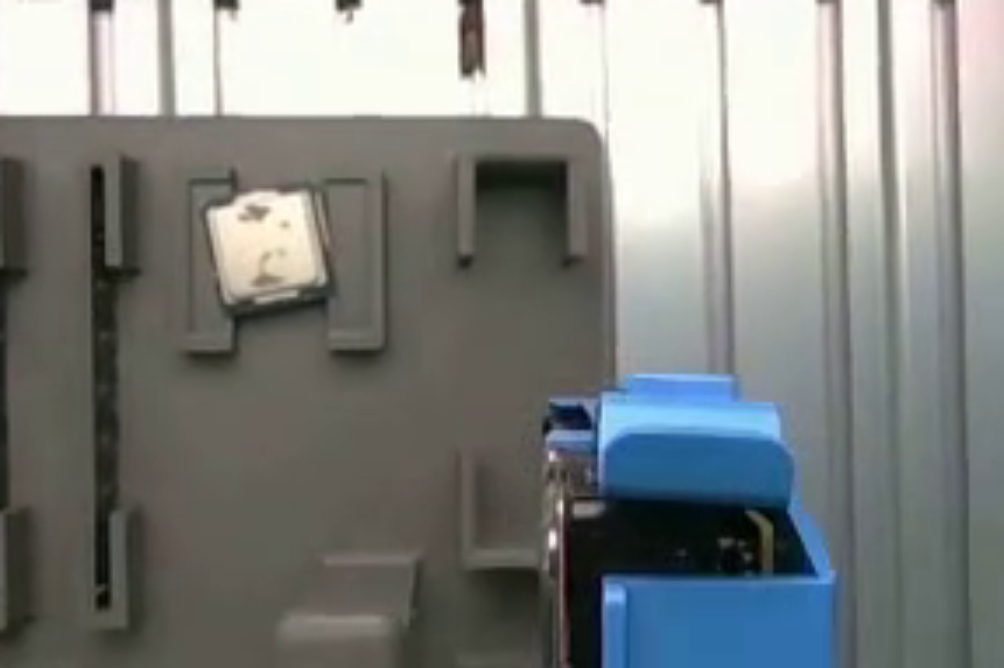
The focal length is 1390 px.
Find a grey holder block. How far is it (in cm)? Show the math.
Location: (341, 645)
Endpoints: (279, 640), (401, 656)
Size in the image = √((401 − 279)² + (656 − 640)²) = 123 px
Physical size ≈ 2.7 cm
Depth = focal length × physical size ÷ size in the image = 1390 × 2.7 ÷ 123 = 30.5 cm
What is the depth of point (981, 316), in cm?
46.9
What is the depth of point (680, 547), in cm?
12.6
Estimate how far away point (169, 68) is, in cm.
44.6
